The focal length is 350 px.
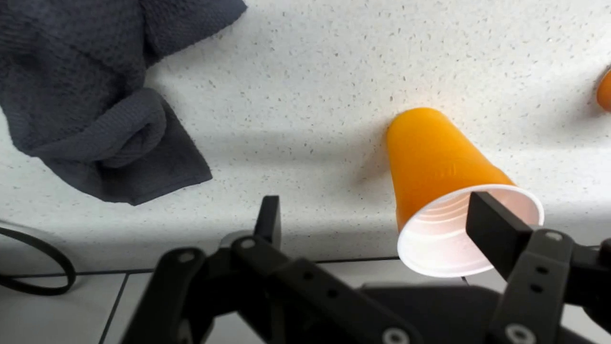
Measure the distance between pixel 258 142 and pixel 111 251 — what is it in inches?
9.23

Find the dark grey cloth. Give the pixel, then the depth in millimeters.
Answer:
(95, 120), 212 millimeters

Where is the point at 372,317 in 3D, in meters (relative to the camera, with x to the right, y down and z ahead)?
(0.013, 0.031, 0.074)

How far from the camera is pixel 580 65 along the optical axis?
0.283 meters

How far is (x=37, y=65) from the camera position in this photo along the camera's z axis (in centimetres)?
20.4

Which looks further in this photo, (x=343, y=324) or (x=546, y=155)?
(x=546, y=155)

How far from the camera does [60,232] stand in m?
0.377

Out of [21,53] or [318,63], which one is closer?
[21,53]

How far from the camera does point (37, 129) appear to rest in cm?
21.8

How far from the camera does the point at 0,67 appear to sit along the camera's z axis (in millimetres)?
217

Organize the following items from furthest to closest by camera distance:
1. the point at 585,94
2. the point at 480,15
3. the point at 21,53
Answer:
1. the point at 585,94
2. the point at 480,15
3. the point at 21,53

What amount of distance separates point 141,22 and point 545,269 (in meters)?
0.248

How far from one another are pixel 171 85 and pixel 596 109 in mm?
369

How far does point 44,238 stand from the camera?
0.381 meters

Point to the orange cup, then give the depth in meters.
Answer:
[429,153], 0.240 meters

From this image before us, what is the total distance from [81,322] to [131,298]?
5.2 cm

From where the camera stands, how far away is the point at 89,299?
15.82 inches

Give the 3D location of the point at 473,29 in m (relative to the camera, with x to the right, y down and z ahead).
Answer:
(0.123, -0.103, 0.260)

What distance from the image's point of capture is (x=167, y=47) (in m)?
0.236
